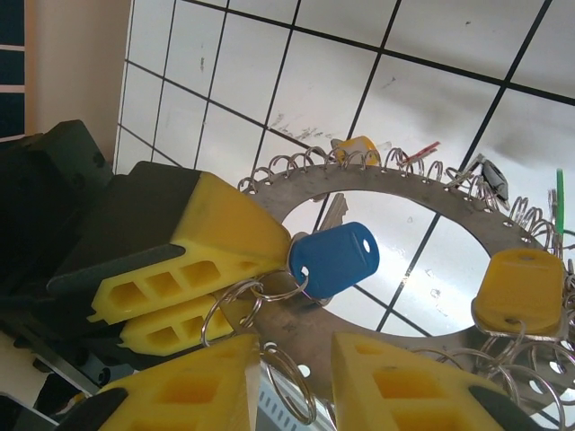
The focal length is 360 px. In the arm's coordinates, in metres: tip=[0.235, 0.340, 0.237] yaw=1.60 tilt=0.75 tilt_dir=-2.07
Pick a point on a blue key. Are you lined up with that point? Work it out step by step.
Blue key: pixel (334, 259)
Spot straight below the gripper: (479, 235)
Error right in the image ~ -0.010 m
Error up in the image ~ 0.016 m, after correcting for the viewing angle (in raw pixels, the point is below the landing spot)
Image right, in the arm's axes = (cos(yaw), sin(yaw)) = (cos(1.60), sin(1.60)) = (-0.029, 1.000)
Image up, in the arm's axes = (-sin(yaw), cos(yaw)) = (-1.000, -0.029)
Move = error right * image right + error up * image up = -0.010 * (-0.029, 1.000) + 0.016 * (-1.000, -0.029) = (-0.016, -0.010) m
Goal = tip + move = (0.235, 0.340) + (-0.016, -0.010) = (0.219, 0.330) m
Distance to move = sqrt((-0.016)**2 + (-0.010)**2) = 0.019 m
Lined up (within 0.02 m)? 0.019 < 0.02, so yes
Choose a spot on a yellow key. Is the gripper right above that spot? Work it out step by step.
Yellow key: pixel (521, 289)
Spot straight below the gripper: (479, 235)
Error right in the image ~ 0.042 m
Error up in the image ~ 0.006 m, after correcting for the viewing angle (in raw pixels, the point is below the landing spot)
Image right, in the arm's axes = (cos(yaw), sin(yaw)) = (cos(1.60), sin(1.60)) = (-0.029, 1.000)
Image up, in the arm's axes = (-sin(yaw), cos(yaw)) = (-1.000, -0.029)
Move = error right * image right + error up * image up = 0.042 * (-0.029, 1.000) + 0.006 * (-1.000, -0.029) = (-0.007, 0.042) m
Goal = tip + move = (0.235, 0.340) + (-0.007, 0.042) = (0.228, 0.382) m
Distance to move = sqrt((-0.007)**2 + 0.042**2) = 0.043 m
Lined up (within 0.02 m)? 0.043 >= 0.02, so no
